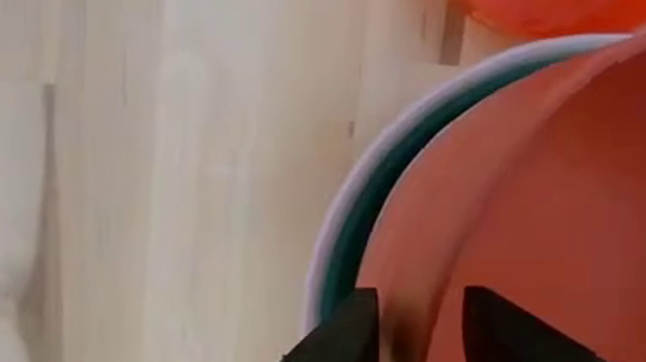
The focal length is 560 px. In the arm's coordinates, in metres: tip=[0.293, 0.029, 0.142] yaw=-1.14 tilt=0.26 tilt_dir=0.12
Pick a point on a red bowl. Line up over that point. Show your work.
Red bowl: pixel (629, 246)
Spot straight below the gripper: (425, 314)
Gap right in the image ≈ 0.069 m
Gap up in the image ≈ 0.005 m
Image right, in the arm's axes = (cos(yaw), sin(yaw)) = (cos(-1.14), sin(-1.14)) = (0.418, -0.909)
Image up, in the arm's axes = (-sin(yaw), cos(yaw)) = (0.909, 0.418)
Move = gap right * image right + gap up * image up = 0.069 * (0.418, -0.909) + 0.005 * (0.909, 0.418) = (0.033, -0.061) m
New position = tip + move = (0.293, 0.029) + (0.033, -0.061) = (0.326, -0.032) m
Length of the move = sqrt(0.033^2 + (-0.061)^2) = 0.069 m
Lined up before moving (within 0.02 m)? 0.069 >= 0.02, so no
